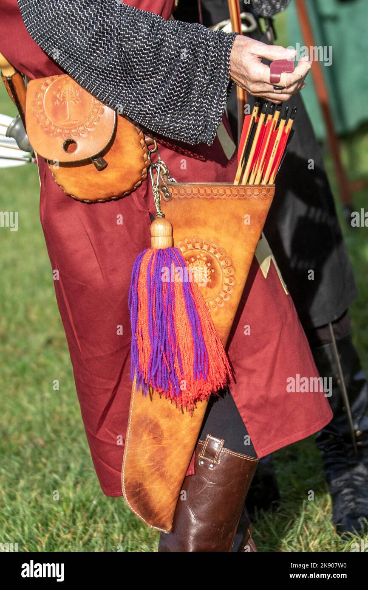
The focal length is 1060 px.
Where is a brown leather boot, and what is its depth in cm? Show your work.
Position in the image: (210, 500)
Endpoints: (189, 551), (231, 450)
Size in pixels = √((231 - 189)² + (551 - 450)²) = 109 px
Actual size ≈ 16.8 cm
Distance = focal length · actual size / size in pixels = 1060 · 16.8 / 109 = 163.4 cm
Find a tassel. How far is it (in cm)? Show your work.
Position in the image: (173, 325)
Endpoints: (154, 221), (191, 411)
Size in pixels = √((191 - 154)² + (411 - 221)²) = 194 px
Actual size ≈ 28.5 cm
Distance = focal length · actual size / size in pixels = 1060 · 28.5 / 194 = 155.7 cm
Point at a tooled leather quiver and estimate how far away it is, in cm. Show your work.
Position in the image: (225, 274)
Endpoints: (143, 520), (230, 184)
Size in pixels = √((230 - 143)² + (520 - 184)²) = 347 px
Actual size ≈ 51.5 cm
Distance = focal length · actual size / size in pixels = 1060 · 51.5 / 347 = 157.3 cm
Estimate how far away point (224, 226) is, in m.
1.56
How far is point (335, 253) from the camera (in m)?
2.10
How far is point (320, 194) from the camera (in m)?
2.07
